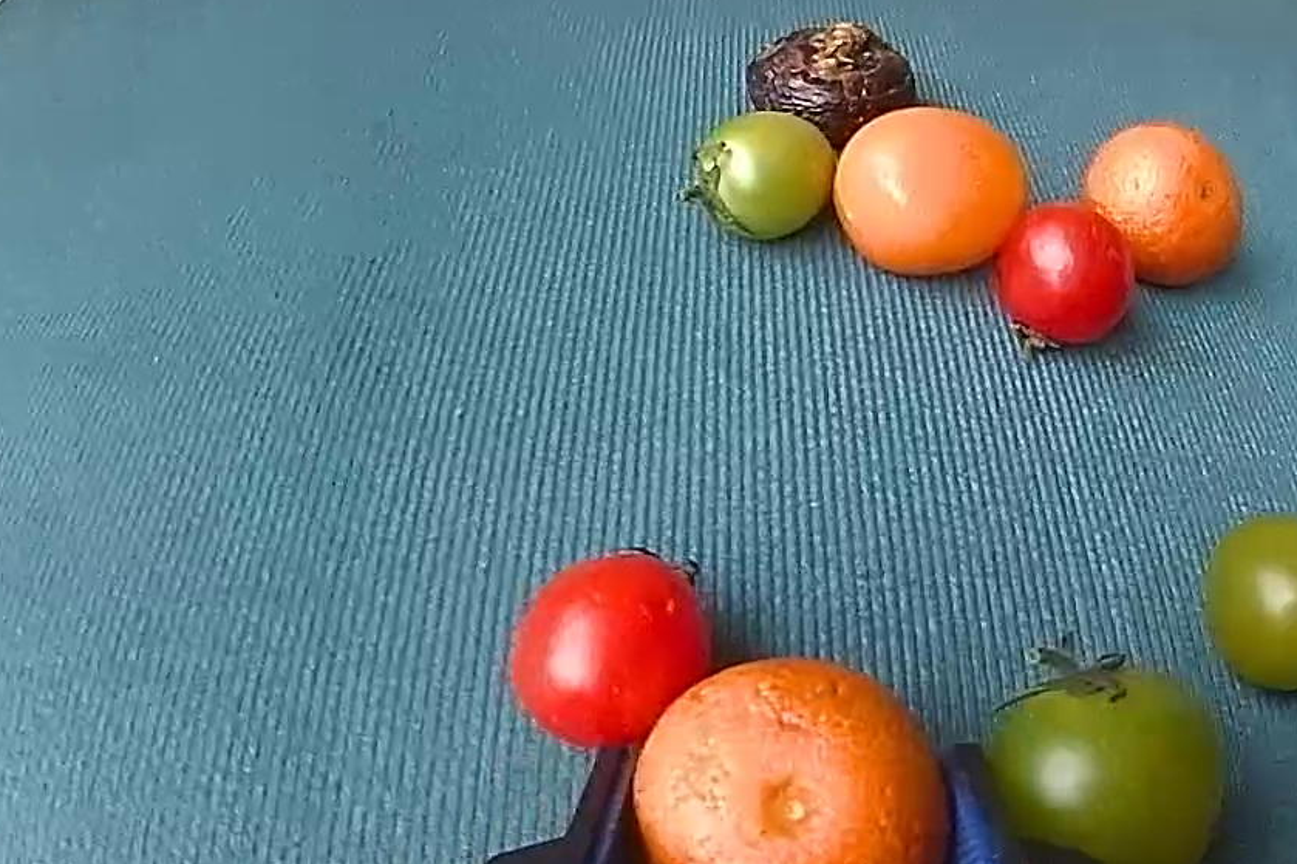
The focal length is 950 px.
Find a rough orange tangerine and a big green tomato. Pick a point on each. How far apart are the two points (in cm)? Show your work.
Rough orange tangerine: at (792, 813), depth ≈ 10.2 cm
Big green tomato: at (1104, 782), depth ≈ 10.8 cm
Offset across the image ≈ 3.8 cm
Depth offset = 10.8 - 10.2 = 0.6 cm
Straight-line distance = sqrt(offset across the image^2 + depth offset^2) = sqrt(3.8^2 + 0.6^2) = 3.8 cm
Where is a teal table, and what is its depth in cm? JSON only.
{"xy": [175, 388], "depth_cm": 15.4}
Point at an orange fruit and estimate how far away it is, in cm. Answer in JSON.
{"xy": [928, 187], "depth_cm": 18.1}
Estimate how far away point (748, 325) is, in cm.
18.3
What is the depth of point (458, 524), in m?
0.148
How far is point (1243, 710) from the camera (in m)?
0.150
